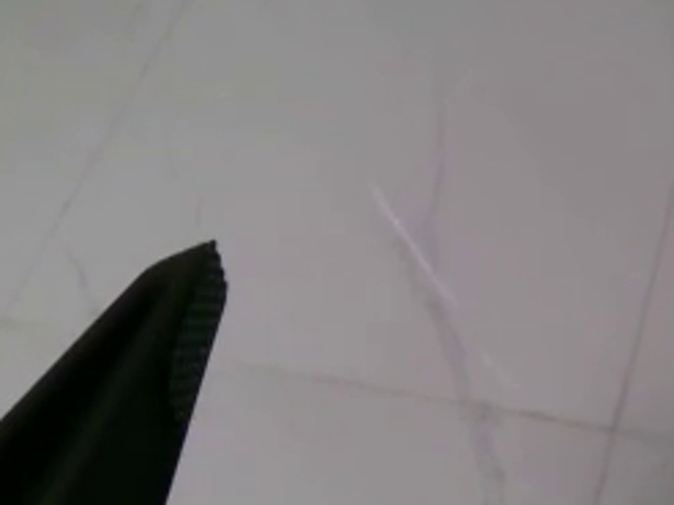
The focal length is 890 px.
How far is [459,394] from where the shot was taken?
85.3 cm

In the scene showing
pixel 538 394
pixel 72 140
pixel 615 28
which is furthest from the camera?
pixel 72 140

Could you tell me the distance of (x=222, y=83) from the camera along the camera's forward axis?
4.099ft

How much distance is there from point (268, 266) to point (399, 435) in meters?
0.280

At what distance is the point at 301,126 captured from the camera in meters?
1.141

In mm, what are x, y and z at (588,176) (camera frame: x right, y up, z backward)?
(266, 81, -916)

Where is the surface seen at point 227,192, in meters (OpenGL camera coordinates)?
(-0.128, 0.073, -1.135)

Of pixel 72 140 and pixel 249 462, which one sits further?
pixel 72 140

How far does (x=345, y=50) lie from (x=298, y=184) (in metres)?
0.210

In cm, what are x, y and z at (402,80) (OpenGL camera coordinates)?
(8.4, 21.1, -110.8)

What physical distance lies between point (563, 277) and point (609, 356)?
0.335 feet

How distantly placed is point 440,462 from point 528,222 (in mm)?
269

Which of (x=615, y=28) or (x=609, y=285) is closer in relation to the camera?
(x=609, y=285)

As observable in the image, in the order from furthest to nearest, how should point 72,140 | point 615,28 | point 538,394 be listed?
1. point 72,140
2. point 615,28
3. point 538,394

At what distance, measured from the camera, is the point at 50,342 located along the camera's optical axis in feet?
3.715

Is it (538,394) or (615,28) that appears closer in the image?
(538,394)

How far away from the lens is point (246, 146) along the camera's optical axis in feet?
3.821

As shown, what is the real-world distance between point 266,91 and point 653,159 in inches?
21.01

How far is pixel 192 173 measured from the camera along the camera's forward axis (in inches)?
46.62

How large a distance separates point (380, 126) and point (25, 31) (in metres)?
0.718

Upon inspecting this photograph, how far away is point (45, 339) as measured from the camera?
1.139 metres

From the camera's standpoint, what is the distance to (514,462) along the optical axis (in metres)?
0.792

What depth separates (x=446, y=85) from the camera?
1.071 metres
